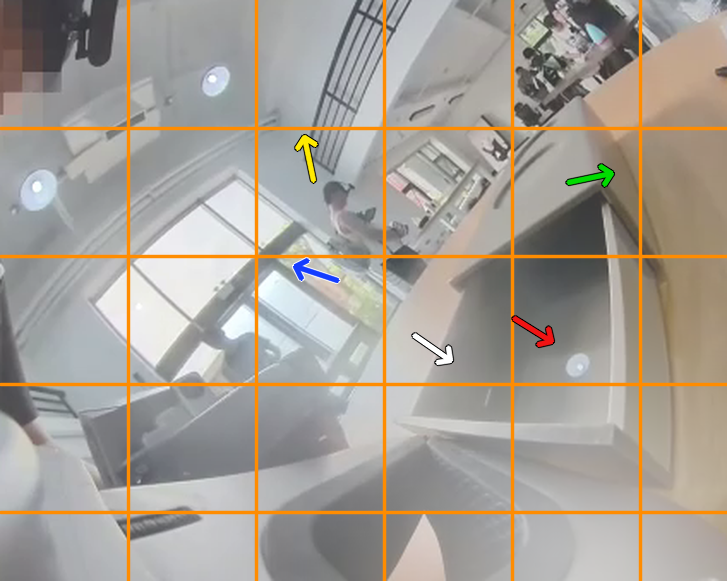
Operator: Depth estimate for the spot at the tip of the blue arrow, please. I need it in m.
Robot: About 5.15 m.
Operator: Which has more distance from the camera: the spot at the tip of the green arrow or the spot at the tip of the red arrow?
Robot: The spot at the tip of the red arrow, by depth.
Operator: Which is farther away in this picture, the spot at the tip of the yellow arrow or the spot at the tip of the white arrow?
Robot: The farther one is the spot at the tip of the yellow arrow.
